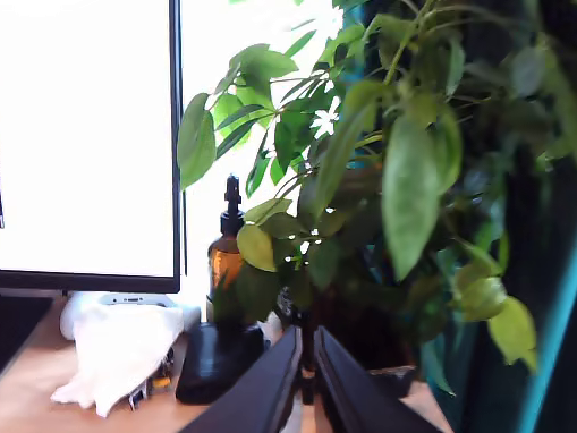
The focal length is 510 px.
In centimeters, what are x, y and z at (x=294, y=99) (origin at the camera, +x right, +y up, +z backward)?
(0.6, 12.2, -53.8)

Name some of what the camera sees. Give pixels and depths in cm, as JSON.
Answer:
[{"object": "amber bottle", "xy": [226, 254], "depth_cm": 57.7}]

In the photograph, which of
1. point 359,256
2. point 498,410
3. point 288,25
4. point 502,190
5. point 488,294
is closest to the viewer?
point 488,294

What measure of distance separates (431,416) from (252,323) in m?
0.221

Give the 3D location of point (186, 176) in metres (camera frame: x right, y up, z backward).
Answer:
(-0.093, 0.037, -0.473)

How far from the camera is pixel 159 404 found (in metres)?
0.511

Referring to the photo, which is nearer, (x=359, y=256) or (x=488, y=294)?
(x=488, y=294)

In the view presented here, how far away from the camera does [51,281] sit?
0.491 metres

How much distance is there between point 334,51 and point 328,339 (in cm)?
45.8

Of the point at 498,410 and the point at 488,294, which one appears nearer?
the point at 488,294

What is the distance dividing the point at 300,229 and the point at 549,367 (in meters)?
0.443

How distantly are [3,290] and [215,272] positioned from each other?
0.976ft

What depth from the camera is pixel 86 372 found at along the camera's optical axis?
51.7cm

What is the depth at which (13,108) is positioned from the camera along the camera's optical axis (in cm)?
44.5

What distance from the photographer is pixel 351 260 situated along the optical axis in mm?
492

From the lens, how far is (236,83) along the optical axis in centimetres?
47.4

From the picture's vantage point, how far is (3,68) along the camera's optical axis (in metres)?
0.437

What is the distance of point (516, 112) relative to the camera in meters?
0.433
